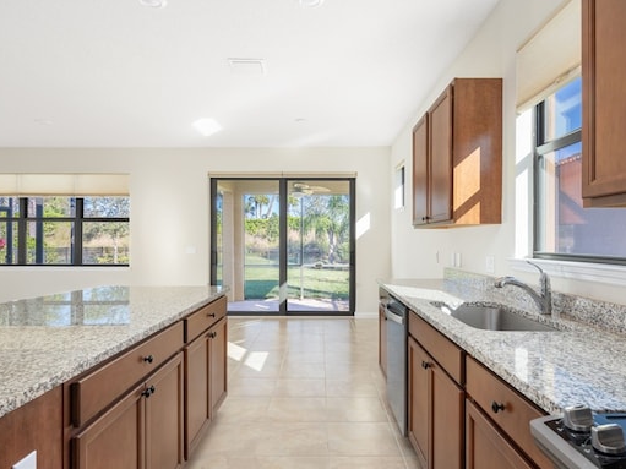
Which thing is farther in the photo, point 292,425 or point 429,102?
point 429,102

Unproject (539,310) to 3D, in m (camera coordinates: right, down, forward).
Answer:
(1.08, 0.36, 1.72)

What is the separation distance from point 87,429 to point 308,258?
4.93 m

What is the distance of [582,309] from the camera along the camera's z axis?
5.06ft

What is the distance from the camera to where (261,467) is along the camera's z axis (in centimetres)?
204

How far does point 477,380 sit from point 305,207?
4.90m

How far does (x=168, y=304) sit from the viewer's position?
6.53 feet

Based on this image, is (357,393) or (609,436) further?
(357,393)

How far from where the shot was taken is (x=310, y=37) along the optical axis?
8.94 feet

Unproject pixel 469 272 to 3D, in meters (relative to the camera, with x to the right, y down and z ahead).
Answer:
(1.24, 0.30, 2.85)

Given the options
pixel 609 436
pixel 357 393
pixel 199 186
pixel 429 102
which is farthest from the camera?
pixel 199 186

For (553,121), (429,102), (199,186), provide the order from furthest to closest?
(199,186) > (429,102) > (553,121)

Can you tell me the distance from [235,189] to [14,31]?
357 cm

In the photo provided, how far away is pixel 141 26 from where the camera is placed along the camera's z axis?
262 cm

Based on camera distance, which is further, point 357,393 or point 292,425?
point 357,393

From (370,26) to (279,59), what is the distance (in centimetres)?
83

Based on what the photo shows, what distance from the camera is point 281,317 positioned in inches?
231

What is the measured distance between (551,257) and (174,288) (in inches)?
95.2

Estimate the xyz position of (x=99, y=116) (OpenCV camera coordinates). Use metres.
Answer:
(-2.62, -1.45, 4.55)

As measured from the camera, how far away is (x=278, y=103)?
4.05 meters

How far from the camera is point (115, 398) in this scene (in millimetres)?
1236

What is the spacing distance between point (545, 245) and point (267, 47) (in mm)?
2420

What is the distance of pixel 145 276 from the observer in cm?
595
